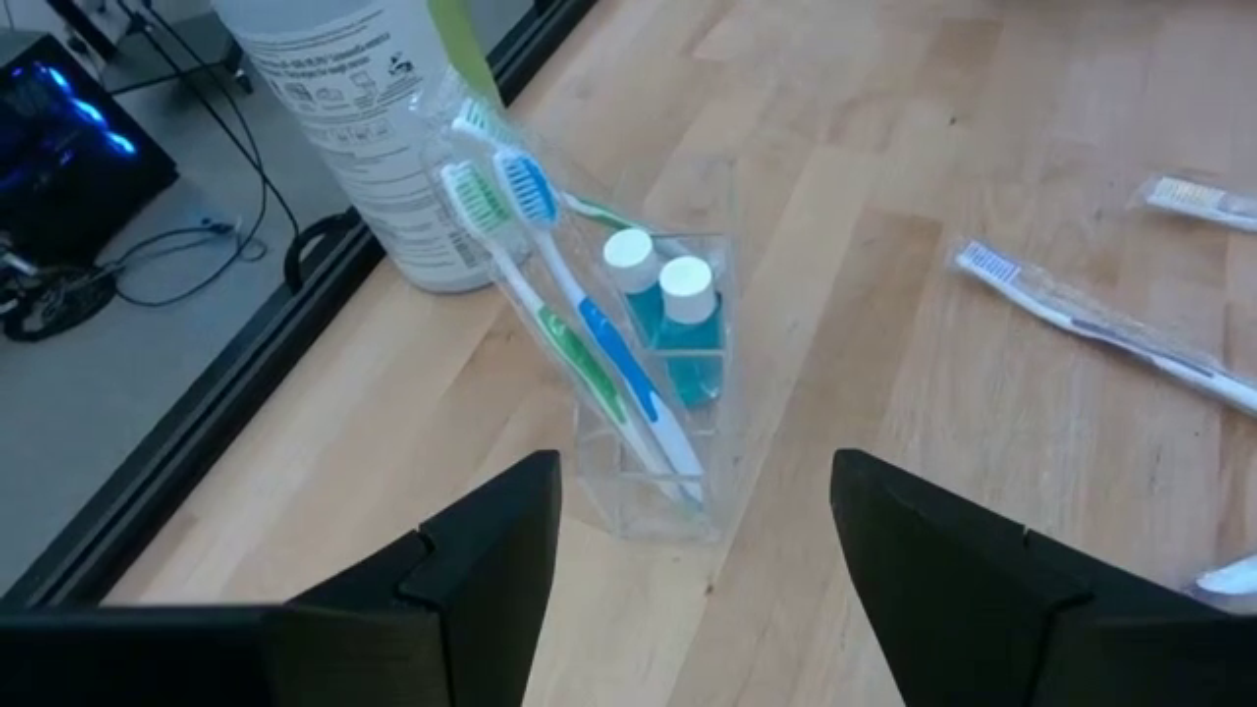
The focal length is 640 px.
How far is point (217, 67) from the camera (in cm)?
234.8
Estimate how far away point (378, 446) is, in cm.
36.5
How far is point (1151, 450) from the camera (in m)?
0.288
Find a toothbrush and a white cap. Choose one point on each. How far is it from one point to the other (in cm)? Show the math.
Toothbrush: pixel (521, 175), depth ≈ 23.5 cm
White cap: pixel (688, 281), depth ≈ 26.6 cm
Offset across the image ≈ 7.4 cm
Depth offset = 26.6 - 23.5 = 3.1 cm
Distance = √(offset across the image² + depth offset²) = √(7.4² + 3.1²) = 8.0 cm
